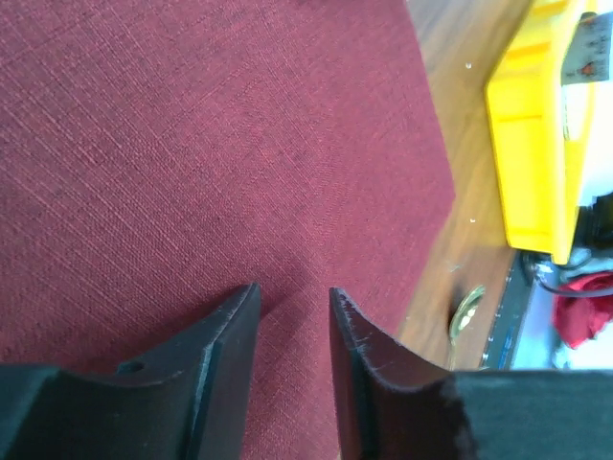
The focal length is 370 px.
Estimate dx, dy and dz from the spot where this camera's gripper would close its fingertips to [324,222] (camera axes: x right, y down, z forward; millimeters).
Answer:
(14, -29, 30)

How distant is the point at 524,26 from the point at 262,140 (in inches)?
17.01

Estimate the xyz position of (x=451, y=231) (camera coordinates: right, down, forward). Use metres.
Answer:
(0.120, -0.001, 0.321)

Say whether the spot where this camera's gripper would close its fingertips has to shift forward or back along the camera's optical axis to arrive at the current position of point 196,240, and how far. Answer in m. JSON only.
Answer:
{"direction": "back", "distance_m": 0.020}

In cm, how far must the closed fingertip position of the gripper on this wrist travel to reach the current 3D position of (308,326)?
3.3

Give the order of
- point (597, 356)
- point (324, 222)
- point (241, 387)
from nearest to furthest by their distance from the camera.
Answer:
point (241, 387)
point (324, 222)
point (597, 356)

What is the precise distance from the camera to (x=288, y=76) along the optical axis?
156 mm

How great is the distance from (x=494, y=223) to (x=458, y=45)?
20.5cm

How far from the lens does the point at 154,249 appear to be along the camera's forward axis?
0.117 m

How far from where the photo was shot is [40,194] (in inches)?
3.73

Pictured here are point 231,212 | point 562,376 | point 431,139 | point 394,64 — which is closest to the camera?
point 562,376

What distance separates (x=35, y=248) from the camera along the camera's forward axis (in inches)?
3.72

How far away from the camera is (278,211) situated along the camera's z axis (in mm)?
156

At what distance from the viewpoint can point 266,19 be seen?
0.146 m

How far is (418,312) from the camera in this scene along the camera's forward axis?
0.920ft

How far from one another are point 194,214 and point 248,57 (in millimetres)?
64

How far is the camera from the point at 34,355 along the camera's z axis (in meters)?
0.096

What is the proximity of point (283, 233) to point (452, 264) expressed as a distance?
0.220 metres

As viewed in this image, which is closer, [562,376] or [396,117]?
[562,376]

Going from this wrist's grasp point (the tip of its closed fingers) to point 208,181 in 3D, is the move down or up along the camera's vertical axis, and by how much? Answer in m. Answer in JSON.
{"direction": "up", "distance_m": 0.042}

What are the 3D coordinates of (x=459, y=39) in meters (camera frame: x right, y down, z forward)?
(0.121, -0.159, 0.305)

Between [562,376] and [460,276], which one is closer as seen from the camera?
[562,376]

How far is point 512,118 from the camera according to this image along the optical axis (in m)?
0.357

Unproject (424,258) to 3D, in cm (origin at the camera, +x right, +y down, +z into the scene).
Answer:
(7.9, 1.8, 26.2)

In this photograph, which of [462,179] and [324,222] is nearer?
[324,222]

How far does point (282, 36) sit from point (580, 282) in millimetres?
823

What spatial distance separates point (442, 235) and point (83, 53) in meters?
0.269
